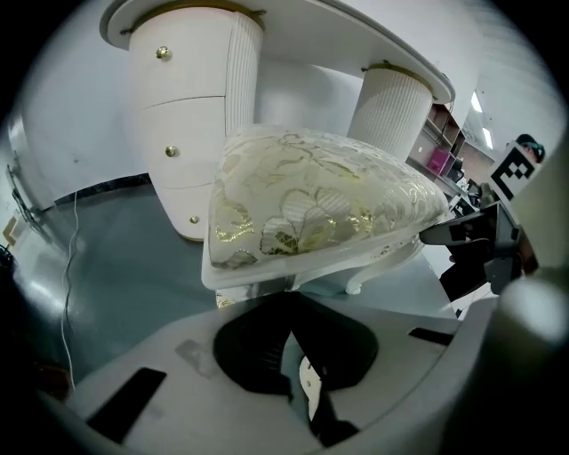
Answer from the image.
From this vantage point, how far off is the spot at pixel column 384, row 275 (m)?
0.451 m or so.

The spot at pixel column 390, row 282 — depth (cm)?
It's roughly 43.6 cm from the lens.

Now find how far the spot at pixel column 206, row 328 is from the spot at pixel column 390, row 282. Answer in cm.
Around 62.0 cm, point to point.

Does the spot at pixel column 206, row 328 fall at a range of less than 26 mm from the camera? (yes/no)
No

